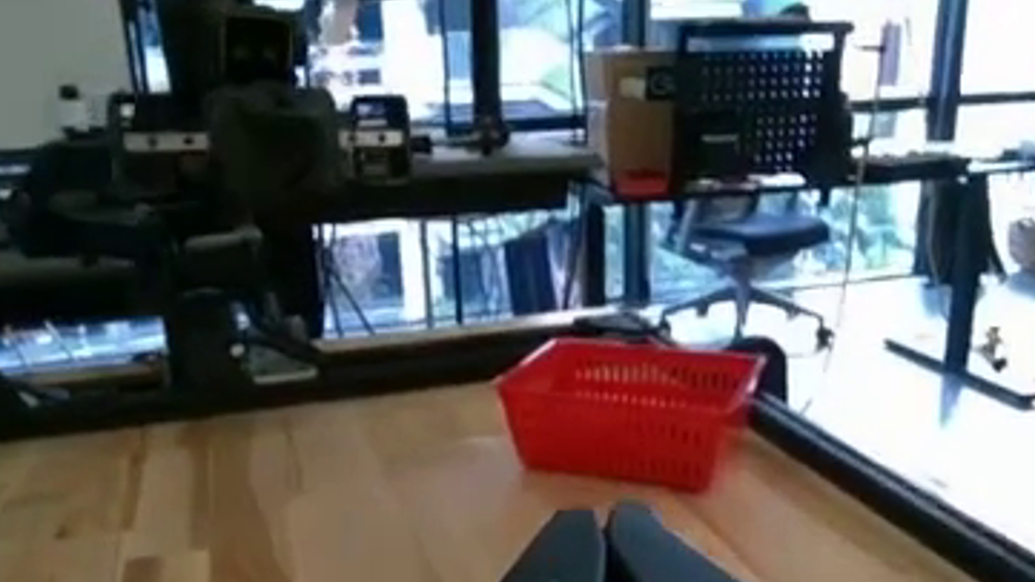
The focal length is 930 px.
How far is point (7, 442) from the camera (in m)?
0.680
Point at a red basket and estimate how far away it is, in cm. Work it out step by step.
Position in the image: (626, 411)
Opposite edges: (503, 402), (740, 424)
Span in pixels = sqrt((740 - 503)^2 + (424 - 402)^2) = 238 px
Physical span ≈ 14.5 cm
Depth = focal length * physical span / span in pixels = 930 * 14.5 / 238 = 56.7 cm
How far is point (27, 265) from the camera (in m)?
0.971
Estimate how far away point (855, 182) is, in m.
2.667
